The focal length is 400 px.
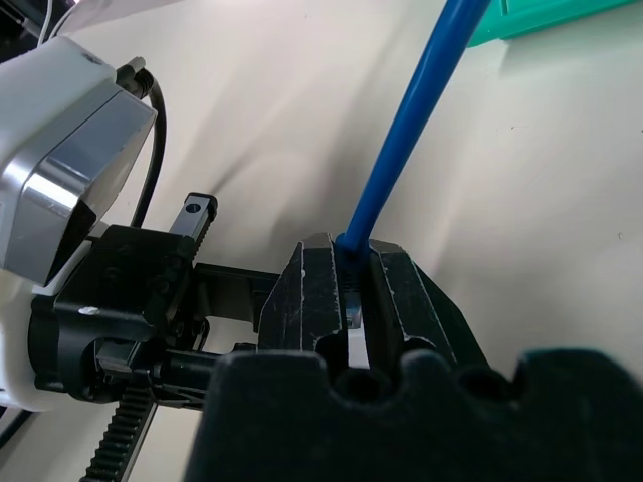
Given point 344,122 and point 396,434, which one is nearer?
point 396,434

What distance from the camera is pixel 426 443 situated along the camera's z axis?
0.151 feet

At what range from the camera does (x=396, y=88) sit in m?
0.193

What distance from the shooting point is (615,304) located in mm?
112

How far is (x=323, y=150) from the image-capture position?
0.201 meters

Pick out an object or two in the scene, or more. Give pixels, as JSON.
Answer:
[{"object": "blue cable", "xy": [413, 130]}]

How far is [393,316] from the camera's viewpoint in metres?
0.071

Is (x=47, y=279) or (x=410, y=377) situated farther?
(x=47, y=279)

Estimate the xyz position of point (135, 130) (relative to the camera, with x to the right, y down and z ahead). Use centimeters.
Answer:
(-4.2, -2.6, 9.2)

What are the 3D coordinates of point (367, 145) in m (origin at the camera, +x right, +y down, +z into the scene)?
(0.025, -0.045, 0.188)

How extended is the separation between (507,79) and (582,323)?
103 millimetres

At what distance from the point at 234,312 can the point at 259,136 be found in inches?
4.62

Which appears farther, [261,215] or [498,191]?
[261,215]

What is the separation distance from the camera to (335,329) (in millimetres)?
65

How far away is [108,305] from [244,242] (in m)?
0.094

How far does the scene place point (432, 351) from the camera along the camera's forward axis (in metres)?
0.065

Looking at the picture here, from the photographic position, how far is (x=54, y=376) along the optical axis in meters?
0.119

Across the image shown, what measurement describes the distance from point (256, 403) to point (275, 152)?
18.0 centimetres
